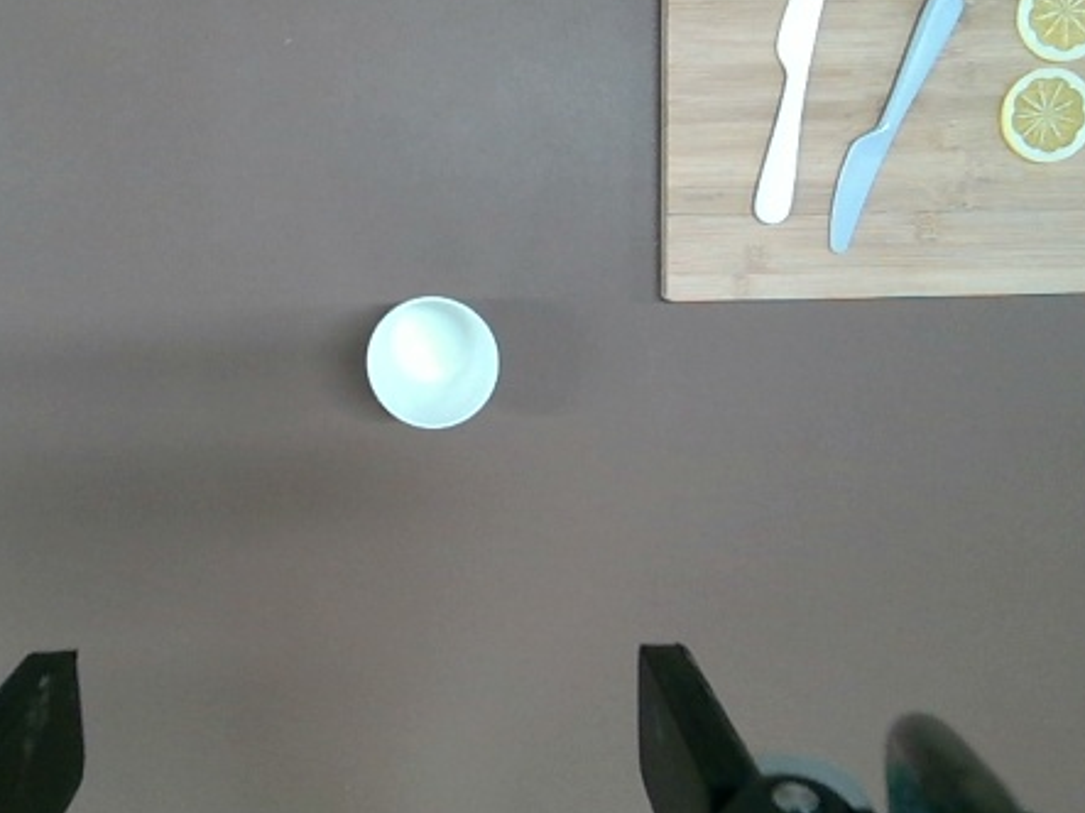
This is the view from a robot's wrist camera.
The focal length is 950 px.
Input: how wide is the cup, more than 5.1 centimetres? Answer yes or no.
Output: Yes.
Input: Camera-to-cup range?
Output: About 58.1 centimetres.
